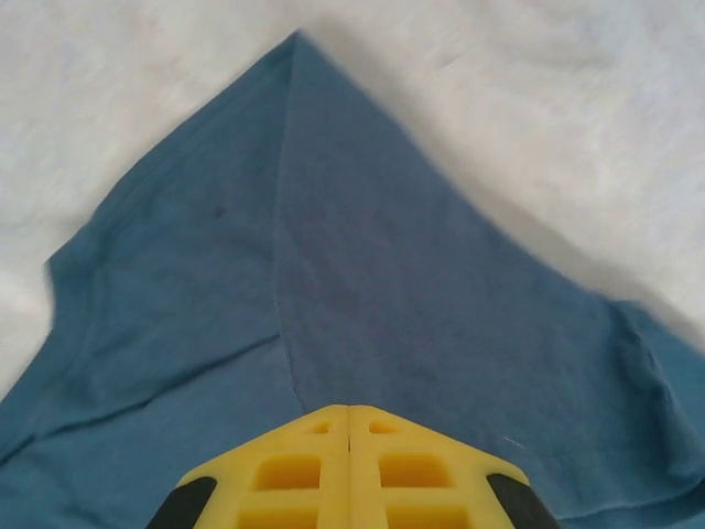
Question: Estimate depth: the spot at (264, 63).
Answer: ~0.213 meters

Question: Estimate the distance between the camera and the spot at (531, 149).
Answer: ~0.224 meters

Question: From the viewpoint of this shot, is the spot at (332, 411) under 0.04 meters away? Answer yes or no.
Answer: No

